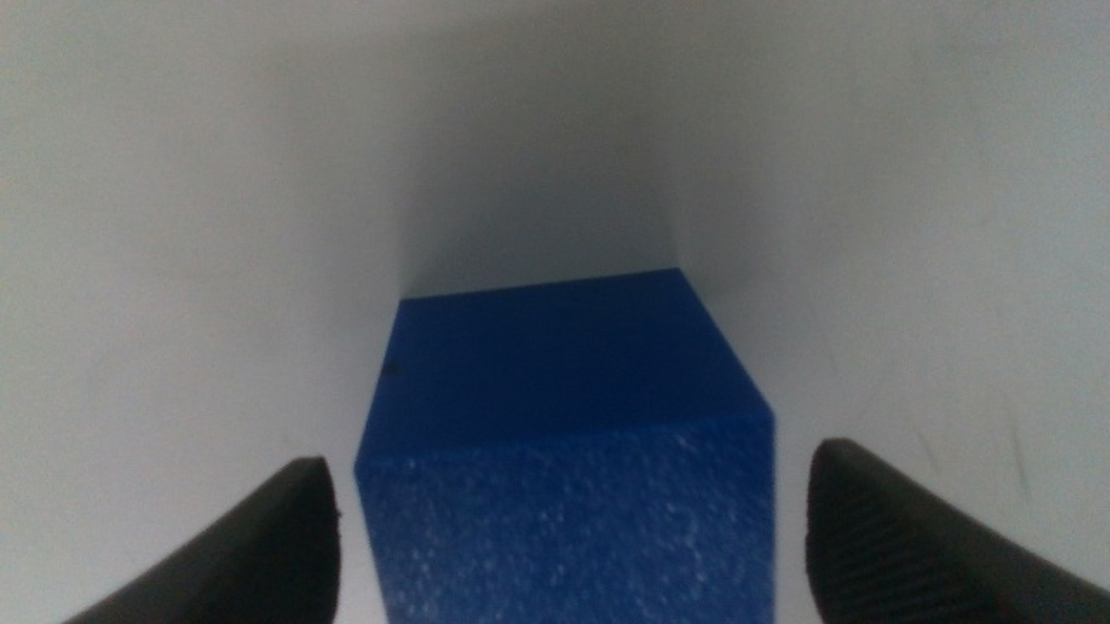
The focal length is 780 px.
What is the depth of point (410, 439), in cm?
8.8
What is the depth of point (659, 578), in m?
0.092
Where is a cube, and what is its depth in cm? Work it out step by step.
Pixel: (564, 432)
Opposite edges: (361, 446), (772, 446)
Span in pixels = 772 - 361 = 411 px
True span ~ 4.6 cm
Distance = focal length * true span / span in pixels = 780 * 4.6 / 411 = 8.7 cm
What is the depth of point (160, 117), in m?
0.119
